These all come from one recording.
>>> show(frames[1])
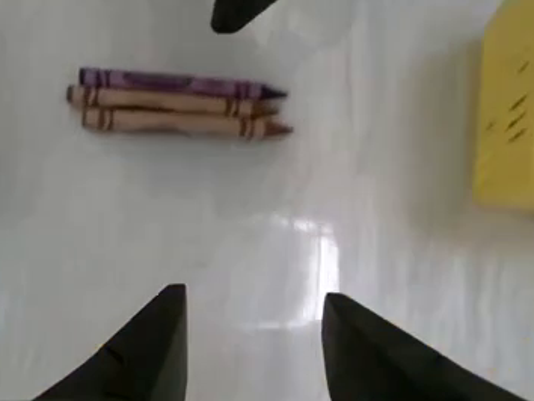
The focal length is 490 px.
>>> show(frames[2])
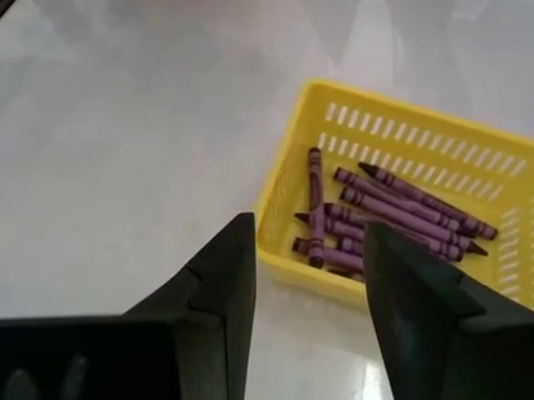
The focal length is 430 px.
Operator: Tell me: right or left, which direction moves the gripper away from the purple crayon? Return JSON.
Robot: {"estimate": "left"}
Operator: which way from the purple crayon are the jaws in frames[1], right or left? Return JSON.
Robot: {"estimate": "right"}
